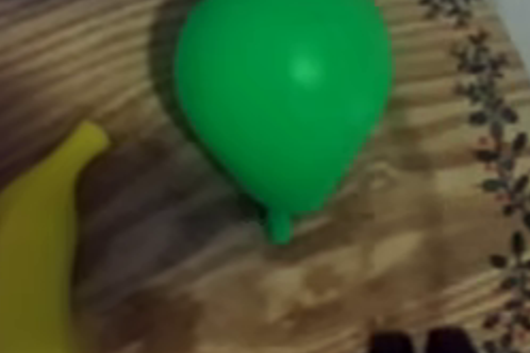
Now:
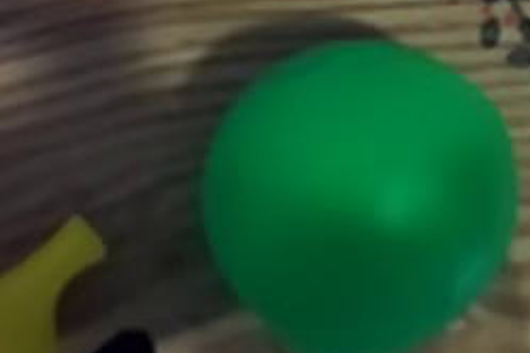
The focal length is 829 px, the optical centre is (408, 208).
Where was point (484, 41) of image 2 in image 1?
out of view
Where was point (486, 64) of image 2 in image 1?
out of view
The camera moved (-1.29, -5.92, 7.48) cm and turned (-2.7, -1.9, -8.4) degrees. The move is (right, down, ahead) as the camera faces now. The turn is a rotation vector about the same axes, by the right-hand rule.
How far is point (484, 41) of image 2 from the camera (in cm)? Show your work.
In image 1: out of view, so can't triangulate
Depth ≈ 21.2 cm
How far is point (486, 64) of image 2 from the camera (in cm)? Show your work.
In image 1: out of view, so can't triangulate
Depth ≈ 21.4 cm
